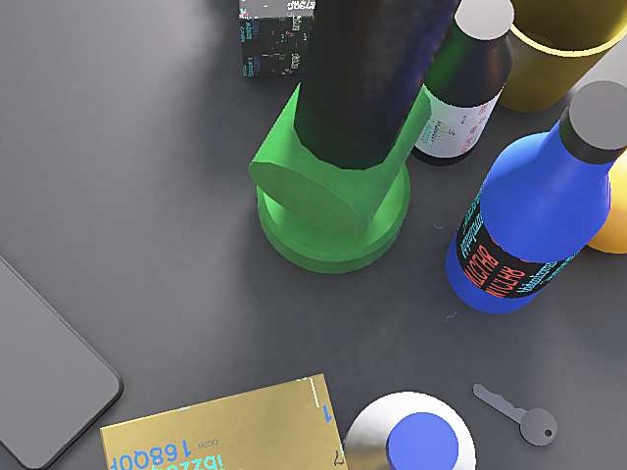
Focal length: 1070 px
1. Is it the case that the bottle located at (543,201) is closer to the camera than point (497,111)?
yep
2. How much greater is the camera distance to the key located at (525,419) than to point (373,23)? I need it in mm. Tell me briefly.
It's 247 millimeters deeper.
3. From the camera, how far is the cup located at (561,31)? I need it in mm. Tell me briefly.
I'd say 677 millimeters.
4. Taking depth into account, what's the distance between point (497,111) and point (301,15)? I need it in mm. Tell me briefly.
I'd say 149 millimeters.
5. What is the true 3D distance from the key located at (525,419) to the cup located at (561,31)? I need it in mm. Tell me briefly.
Around 244 millimeters, point to point.
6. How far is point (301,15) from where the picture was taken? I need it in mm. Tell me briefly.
Roughly 612 millimeters.
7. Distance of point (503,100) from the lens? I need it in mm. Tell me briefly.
It's roughly 674 millimeters from the lens.
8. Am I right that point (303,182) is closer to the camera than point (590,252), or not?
yep
